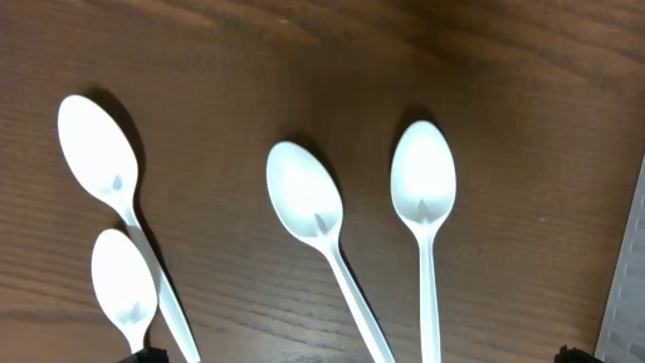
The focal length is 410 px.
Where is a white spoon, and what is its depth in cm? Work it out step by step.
Pixel: (121, 274)
Endpoints: (98, 298), (152, 280)
Span in pixels = √((152 - 98)² + (298 - 280)²) = 57 px
Actual span ≈ 3.4 cm
Depth = focal length × actual span / span in pixels = 410 × 3.4 / 57 = 24.5 cm
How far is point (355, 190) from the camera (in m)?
0.244
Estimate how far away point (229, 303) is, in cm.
24.7
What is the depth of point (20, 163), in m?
0.242
